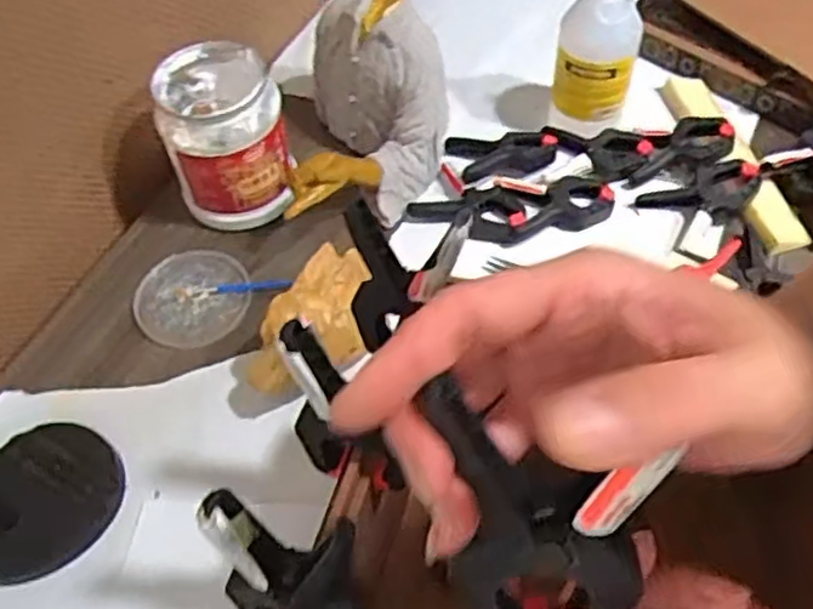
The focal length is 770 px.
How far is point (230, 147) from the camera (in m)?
0.67
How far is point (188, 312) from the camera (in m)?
0.71
